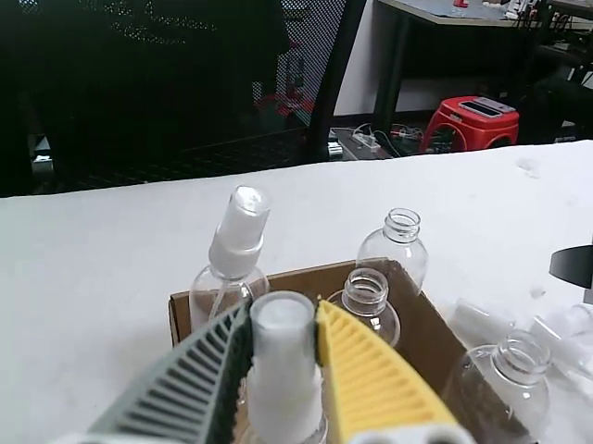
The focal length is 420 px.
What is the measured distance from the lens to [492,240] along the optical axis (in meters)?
0.389

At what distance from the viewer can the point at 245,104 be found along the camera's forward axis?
0.597 m

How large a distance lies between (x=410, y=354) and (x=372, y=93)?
184.8 cm

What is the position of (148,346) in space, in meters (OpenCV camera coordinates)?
(-0.092, 0.086, 0.283)

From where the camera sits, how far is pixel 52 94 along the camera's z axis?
508 mm

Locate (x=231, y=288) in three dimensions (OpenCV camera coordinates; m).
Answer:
(-0.025, 0.031, 0.186)

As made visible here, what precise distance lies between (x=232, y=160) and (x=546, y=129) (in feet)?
4.226

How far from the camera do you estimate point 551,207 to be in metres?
0.443

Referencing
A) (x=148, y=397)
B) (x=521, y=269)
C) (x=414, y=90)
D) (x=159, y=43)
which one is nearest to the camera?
(x=148, y=397)

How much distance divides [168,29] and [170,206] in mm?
235

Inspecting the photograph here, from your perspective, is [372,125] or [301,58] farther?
[372,125]

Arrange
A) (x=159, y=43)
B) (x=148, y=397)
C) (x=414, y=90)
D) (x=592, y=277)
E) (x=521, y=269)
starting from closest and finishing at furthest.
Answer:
(x=148, y=397) < (x=592, y=277) < (x=521, y=269) < (x=159, y=43) < (x=414, y=90)

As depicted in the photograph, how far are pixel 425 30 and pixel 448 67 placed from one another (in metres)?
0.221

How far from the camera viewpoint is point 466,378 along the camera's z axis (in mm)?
166

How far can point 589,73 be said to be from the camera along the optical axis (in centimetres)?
139.1

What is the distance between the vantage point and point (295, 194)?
0.427m

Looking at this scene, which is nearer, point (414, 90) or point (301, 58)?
point (301, 58)

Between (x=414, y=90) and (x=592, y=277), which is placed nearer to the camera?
(x=592, y=277)

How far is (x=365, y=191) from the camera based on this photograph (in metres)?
0.441

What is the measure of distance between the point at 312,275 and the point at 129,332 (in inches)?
5.20

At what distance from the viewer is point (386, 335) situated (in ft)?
0.638

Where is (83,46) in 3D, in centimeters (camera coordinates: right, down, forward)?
(-23.1, -19.5, 48.1)

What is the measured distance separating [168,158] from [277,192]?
0.252 meters
